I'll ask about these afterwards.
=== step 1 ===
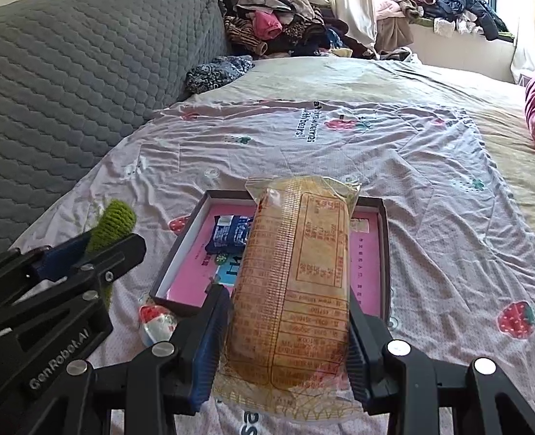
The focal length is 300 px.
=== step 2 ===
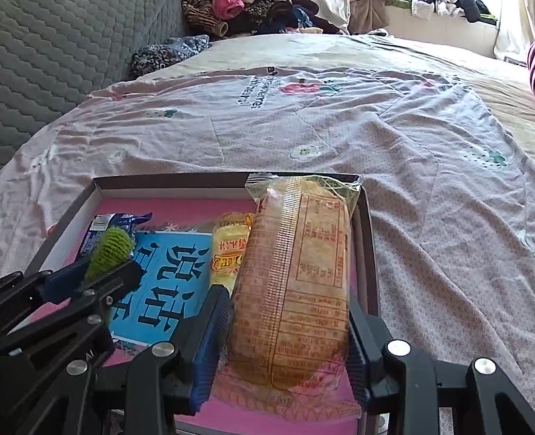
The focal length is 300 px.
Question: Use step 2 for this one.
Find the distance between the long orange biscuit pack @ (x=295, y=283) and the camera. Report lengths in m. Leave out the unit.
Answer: 0.096

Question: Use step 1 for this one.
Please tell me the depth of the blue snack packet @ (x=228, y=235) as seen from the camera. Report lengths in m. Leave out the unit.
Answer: 0.442

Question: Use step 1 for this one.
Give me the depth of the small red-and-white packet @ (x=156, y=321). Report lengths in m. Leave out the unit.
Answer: 0.319

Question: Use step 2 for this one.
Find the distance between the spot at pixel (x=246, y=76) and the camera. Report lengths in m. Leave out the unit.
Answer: 0.620

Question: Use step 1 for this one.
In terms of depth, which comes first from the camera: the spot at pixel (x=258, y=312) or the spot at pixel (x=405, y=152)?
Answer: spot at pixel (x=258, y=312)

